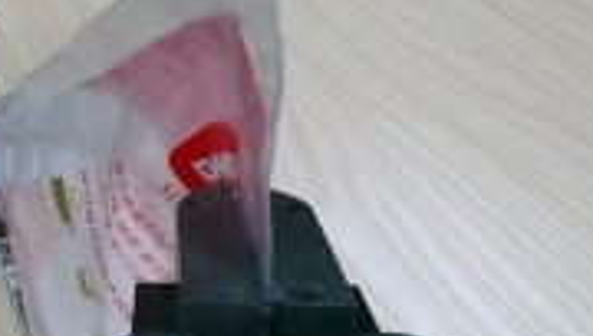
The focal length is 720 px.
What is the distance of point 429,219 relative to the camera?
348 mm

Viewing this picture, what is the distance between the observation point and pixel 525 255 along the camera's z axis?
334 millimetres

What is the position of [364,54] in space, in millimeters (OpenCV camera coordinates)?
(37, -65, 428)

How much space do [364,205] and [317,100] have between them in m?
0.08

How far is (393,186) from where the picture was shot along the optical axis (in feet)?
1.19

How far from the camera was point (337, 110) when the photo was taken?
0.40m

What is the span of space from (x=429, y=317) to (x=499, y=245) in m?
0.05

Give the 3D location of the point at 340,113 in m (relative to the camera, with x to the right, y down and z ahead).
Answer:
(0.022, -0.029, 0.396)

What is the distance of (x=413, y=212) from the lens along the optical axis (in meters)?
0.35

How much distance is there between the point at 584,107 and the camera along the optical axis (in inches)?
15.52

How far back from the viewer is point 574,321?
31.3 cm

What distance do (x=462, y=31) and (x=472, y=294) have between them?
178 mm

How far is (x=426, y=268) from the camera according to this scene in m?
0.33

